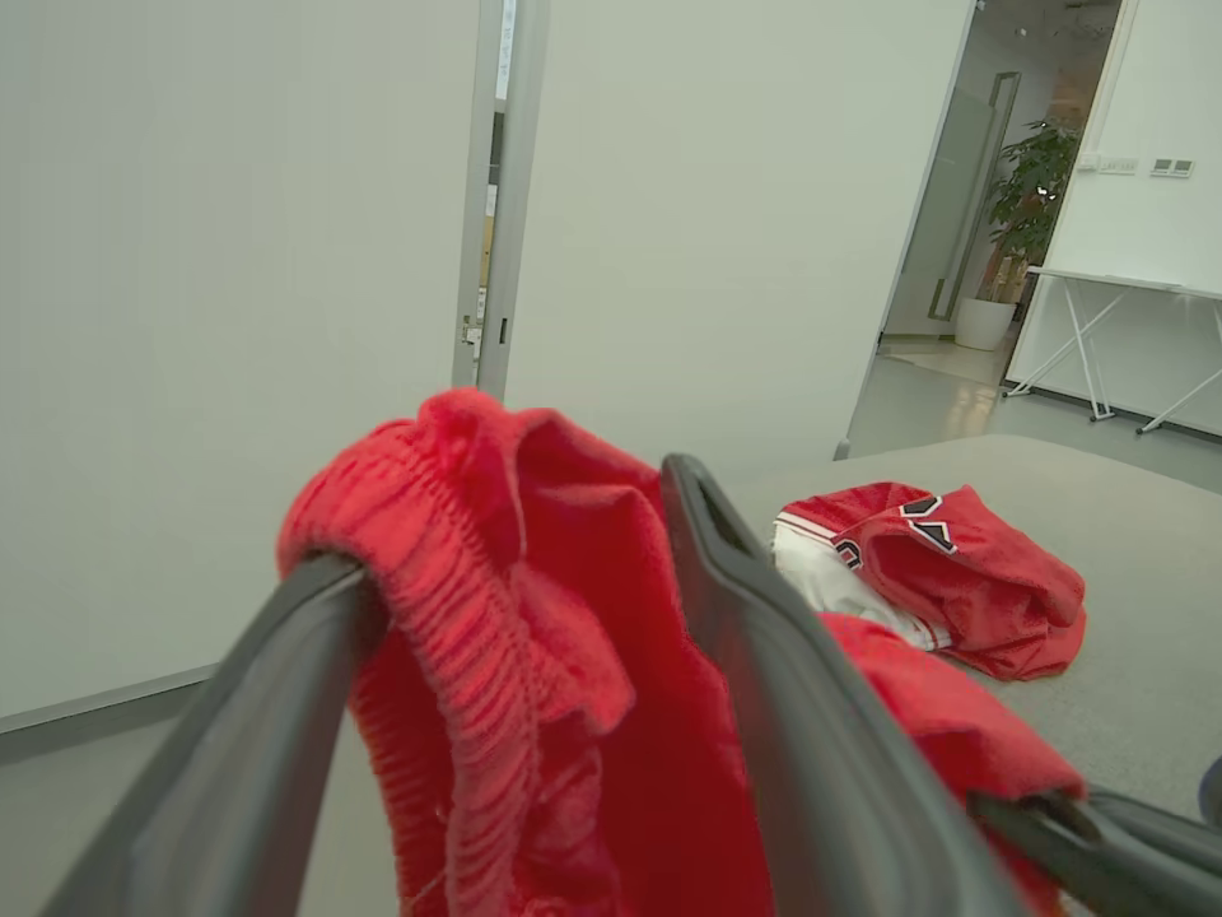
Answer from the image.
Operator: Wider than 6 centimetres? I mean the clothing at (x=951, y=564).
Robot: Yes.
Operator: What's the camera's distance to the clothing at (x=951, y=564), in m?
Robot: 0.426 metres.
